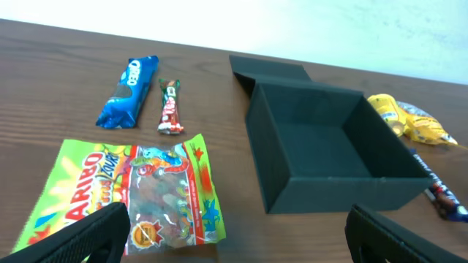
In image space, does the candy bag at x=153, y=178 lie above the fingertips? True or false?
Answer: True.
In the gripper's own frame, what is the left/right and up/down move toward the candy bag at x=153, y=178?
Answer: Left 93 millimetres; down 95 millimetres.
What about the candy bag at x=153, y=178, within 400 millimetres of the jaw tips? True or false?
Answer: True.
